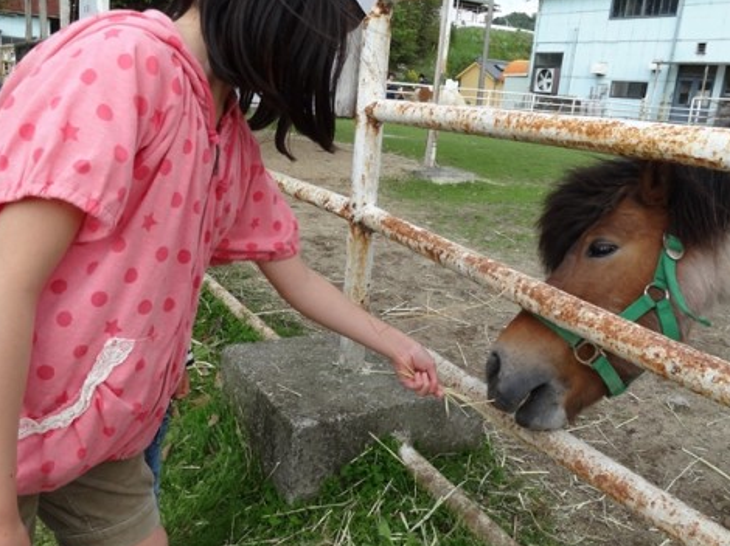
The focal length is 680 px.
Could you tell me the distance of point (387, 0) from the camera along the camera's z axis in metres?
1.87

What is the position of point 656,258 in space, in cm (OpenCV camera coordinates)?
(70, -4, 163)

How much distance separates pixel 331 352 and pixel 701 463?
1.36 meters

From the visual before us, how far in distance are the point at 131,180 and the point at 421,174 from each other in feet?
26.1

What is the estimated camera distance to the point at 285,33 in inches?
39.8

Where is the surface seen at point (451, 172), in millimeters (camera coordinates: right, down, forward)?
(1118, -1297, 8775)

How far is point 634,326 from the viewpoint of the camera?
4.07 feet

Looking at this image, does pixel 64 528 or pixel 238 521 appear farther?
pixel 238 521

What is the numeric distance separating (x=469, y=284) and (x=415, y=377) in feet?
9.41

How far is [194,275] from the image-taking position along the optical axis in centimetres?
114

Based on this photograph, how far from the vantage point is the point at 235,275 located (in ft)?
13.3

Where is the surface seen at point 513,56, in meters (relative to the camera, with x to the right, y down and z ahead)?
(15.29, -22.32, 69.55)

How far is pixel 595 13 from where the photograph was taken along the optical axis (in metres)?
36.2

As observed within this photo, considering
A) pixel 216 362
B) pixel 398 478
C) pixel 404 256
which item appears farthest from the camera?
pixel 404 256

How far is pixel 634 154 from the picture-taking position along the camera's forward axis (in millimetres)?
1194

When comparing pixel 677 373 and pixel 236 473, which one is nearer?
pixel 677 373

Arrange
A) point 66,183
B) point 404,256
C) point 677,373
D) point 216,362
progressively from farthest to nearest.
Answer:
point 404,256, point 216,362, point 677,373, point 66,183

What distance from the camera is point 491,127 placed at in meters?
1.48

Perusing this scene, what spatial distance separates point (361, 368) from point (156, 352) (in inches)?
47.1

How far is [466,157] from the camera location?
12.2 m

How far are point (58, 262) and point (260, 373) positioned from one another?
131 centimetres

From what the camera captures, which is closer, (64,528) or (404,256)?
(64,528)

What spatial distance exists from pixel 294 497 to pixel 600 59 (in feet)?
126
